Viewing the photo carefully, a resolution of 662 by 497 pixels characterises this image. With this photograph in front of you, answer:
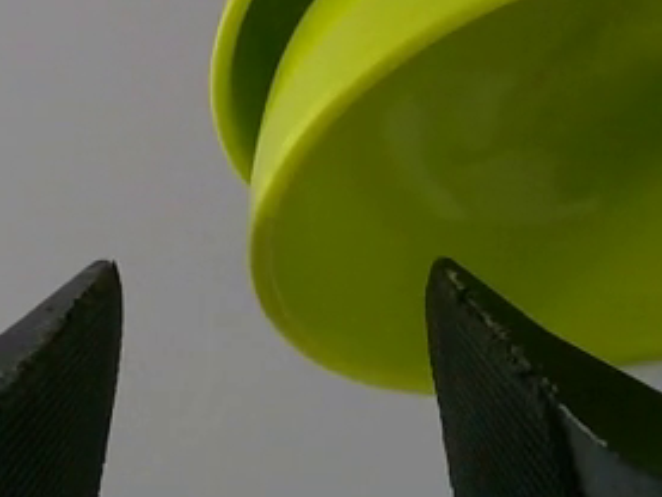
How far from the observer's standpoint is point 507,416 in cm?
10.5

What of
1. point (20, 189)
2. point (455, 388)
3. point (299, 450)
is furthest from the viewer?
point (299, 450)

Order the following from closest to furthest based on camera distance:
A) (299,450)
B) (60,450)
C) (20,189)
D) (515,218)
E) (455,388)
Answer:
(60,450), (455,388), (515,218), (20,189), (299,450)

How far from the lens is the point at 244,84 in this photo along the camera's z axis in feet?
0.54

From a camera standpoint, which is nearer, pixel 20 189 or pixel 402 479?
pixel 20 189

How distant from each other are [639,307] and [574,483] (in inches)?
4.17

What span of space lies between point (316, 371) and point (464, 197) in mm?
364

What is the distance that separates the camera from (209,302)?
1.709 ft

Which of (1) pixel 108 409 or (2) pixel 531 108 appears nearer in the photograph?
(1) pixel 108 409

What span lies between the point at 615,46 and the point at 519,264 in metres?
0.04

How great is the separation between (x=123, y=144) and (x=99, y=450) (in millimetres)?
391

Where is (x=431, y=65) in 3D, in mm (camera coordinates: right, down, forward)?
(18, -33, 170)

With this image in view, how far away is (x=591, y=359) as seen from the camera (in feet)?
0.35

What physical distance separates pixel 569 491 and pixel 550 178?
4.23 inches

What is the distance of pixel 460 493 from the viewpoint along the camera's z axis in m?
0.13

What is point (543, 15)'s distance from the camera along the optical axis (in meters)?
0.16

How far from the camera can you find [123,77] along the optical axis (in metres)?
0.51

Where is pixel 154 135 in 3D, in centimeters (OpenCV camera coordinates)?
(-9.8, -6.3, 51.4)

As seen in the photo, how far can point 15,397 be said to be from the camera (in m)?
0.09

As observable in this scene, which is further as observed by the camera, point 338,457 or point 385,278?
point 338,457

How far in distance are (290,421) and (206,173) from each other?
14.5cm

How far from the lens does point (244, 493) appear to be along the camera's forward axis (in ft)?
1.72

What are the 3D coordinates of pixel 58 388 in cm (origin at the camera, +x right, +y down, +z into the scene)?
(-3.2, 1.6, 11.1)
